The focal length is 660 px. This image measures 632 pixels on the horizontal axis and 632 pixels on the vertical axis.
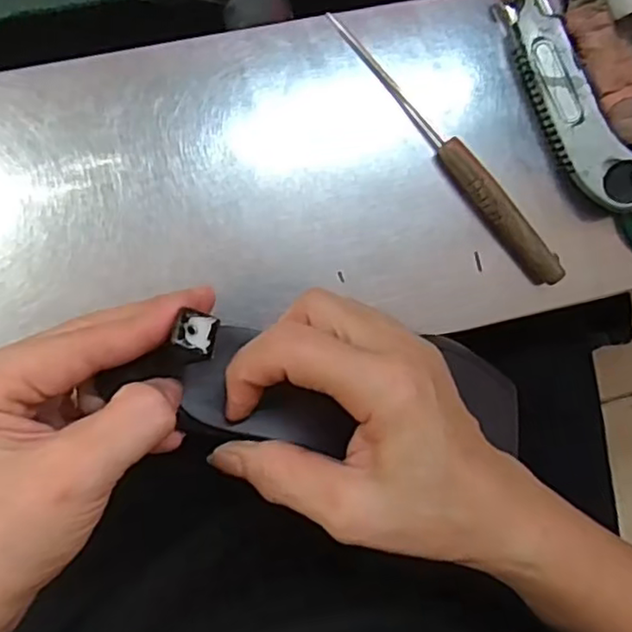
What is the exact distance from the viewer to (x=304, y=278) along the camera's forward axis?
0.371 meters

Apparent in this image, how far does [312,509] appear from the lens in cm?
25.5

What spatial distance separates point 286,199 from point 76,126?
123 mm

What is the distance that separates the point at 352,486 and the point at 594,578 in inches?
4.28

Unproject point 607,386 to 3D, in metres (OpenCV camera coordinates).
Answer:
(0.578, 0.139, 1.304)

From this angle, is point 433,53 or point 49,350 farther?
point 433,53

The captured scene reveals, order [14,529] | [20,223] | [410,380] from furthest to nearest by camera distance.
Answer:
[20,223], [410,380], [14,529]

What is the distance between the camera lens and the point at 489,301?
0.382 metres

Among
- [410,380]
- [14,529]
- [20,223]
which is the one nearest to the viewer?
[14,529]

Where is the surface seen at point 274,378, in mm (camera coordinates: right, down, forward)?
(-15, 23, 245)

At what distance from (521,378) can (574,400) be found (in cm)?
4.2

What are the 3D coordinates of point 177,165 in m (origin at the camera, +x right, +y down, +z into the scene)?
(-0.077, -0.084, 0.362)

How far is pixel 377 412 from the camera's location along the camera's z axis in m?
0.242

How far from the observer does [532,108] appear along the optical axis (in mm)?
380

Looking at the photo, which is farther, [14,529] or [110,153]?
[110,153]

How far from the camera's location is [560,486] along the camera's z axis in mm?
488

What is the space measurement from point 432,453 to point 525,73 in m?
0.249

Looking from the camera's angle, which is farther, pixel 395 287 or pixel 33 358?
pixel 395 287

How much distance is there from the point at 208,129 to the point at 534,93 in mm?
190

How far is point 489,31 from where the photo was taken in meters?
0.384

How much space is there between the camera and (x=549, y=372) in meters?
0.493

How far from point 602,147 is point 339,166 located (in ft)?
0.483

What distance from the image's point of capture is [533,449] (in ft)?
1.617
